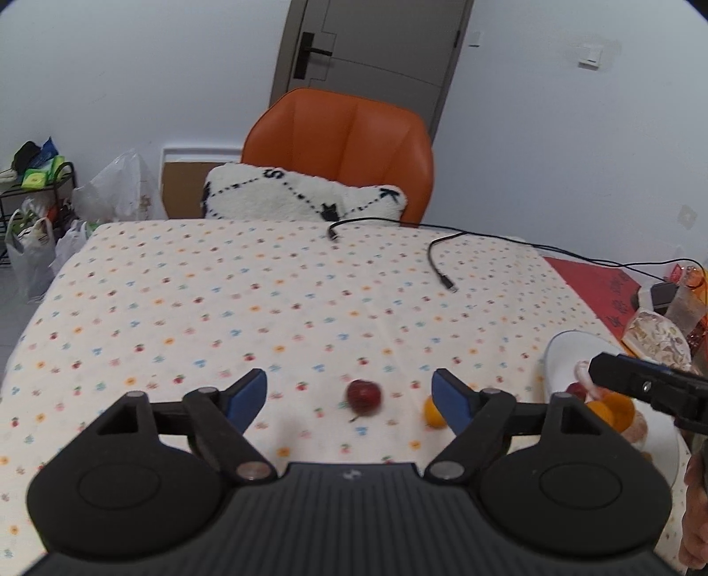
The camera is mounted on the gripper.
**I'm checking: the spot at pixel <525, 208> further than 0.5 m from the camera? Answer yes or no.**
Yes

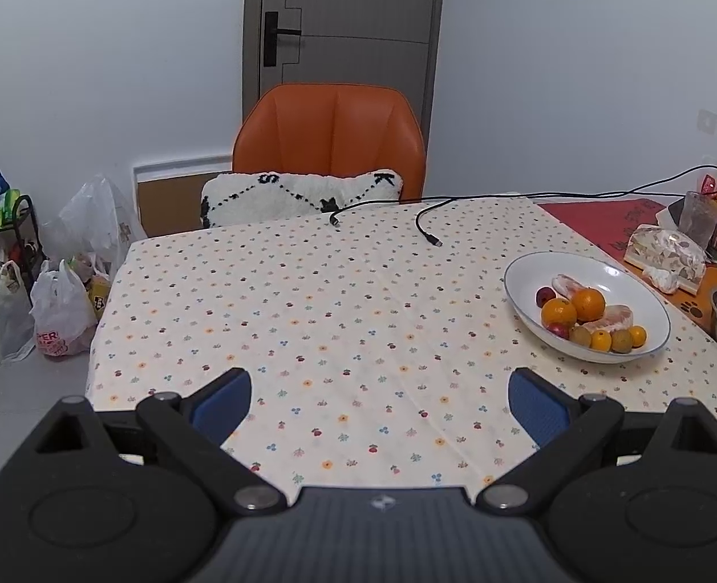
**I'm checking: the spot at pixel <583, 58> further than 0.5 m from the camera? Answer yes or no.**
Yes

